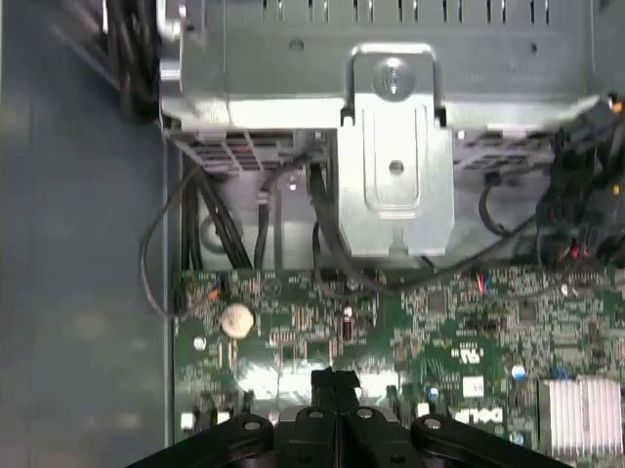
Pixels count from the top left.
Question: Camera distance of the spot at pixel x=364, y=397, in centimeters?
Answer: Estimated at 23.8 centimeters.

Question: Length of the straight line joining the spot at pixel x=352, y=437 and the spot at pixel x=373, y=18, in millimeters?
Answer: Around 160 millimeters, point to point.

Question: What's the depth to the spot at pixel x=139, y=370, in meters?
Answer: 0.192 meters or so.

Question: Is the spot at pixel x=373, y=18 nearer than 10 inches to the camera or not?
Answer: Yes

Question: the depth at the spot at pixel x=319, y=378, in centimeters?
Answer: Looks like 14.1 centimeters.

